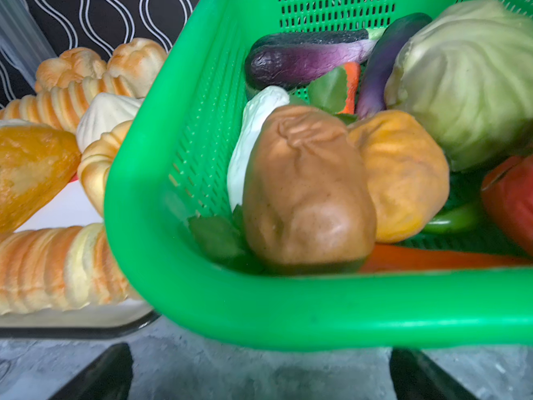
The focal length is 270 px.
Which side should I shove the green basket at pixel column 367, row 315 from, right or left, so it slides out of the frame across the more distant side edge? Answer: right
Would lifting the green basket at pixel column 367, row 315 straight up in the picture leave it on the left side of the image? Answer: no
